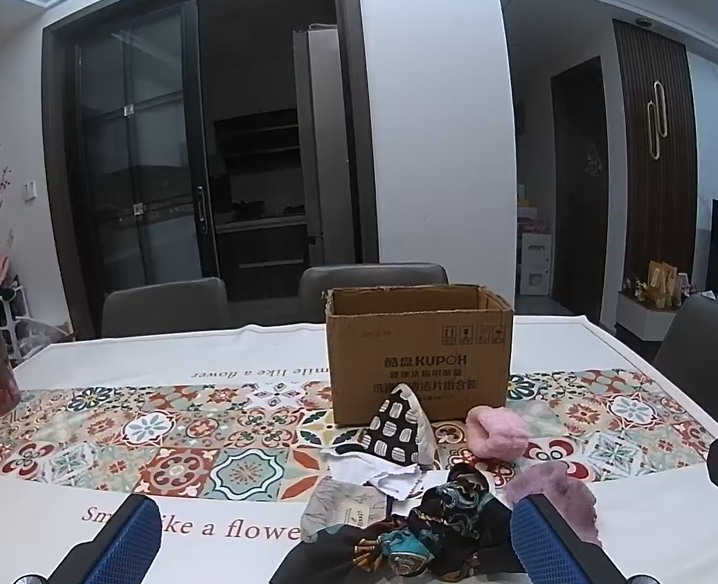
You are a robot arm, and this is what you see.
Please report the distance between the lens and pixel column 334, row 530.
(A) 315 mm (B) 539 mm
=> A
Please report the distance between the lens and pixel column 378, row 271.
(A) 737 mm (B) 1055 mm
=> B
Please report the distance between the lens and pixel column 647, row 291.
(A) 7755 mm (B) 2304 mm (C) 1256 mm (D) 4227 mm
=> B
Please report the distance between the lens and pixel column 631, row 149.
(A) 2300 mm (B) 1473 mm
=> A
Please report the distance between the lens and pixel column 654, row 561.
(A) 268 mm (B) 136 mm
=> A
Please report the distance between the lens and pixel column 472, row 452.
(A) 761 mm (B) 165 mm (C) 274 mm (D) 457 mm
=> D
